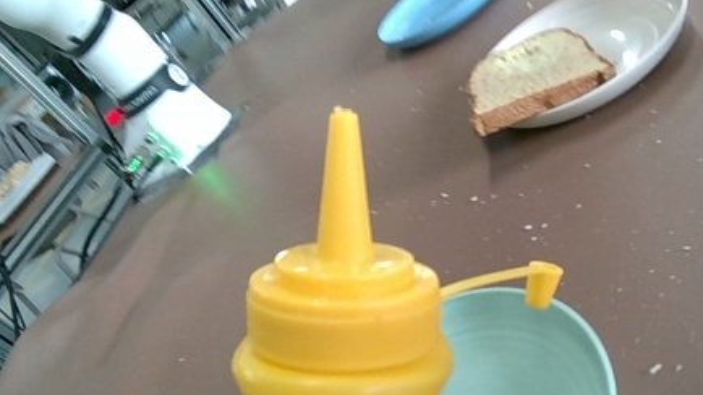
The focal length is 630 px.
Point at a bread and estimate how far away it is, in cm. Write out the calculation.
Pixel: (553, 67)
Edges: (472, 101), (593, 51)
Span in the image = √((593 - 472)² + (101 - 51)²) = 131 px
True span ≈ 10.5 cm
Distance = focal length × true span / span in the image = 630 × 10.5 / 131 = 50.5 cm
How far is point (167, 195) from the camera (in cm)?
104.2
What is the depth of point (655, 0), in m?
0.538
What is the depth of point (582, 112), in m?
0.496
